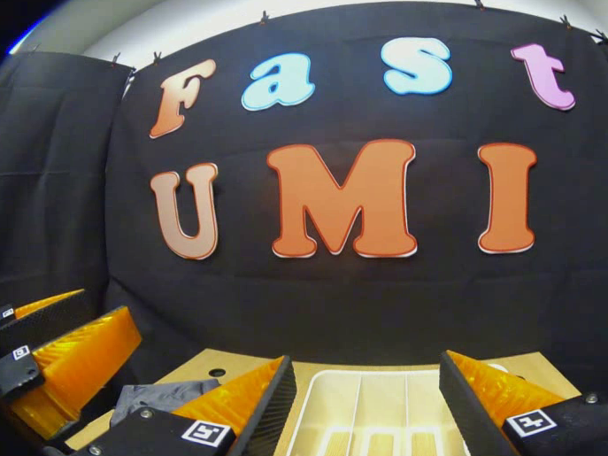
Q: Along the viewing direction, how far away is the bookshelf at (384, 435)?
(1) 18 centimetres
(2) 38 centimetres
(3) 8 centimetres
A: (2) 38 centimetres
Q: How far is the black cloth wall at (371, 297) from where the picture was taken?
(1) 65 centimetres
(2) 33 centimetres
(3) 17 centimetres
(4) 125 centimetres
A: (1) 65 centimetres
Q: Which object lies further away from the lens, the point at (194, 211) or the point at (377, 197)?
(1) the point at (194, 211)
(2) the point at (377, 197)
A: (1) the point at (194, 211)
Q: Verify: the point at (165, 421) has smaller depth from the camera than the point at (440, 205).
(1) Yes
(2) No
A: (1) Yes
Q: How far is the black cloth wall at (371, 297) to the bookshelf at (384, 435)?
(1) 37 centimetres
(2) 76 centimetres
(3) 158 centimetres
A: (1) 37 centimetres
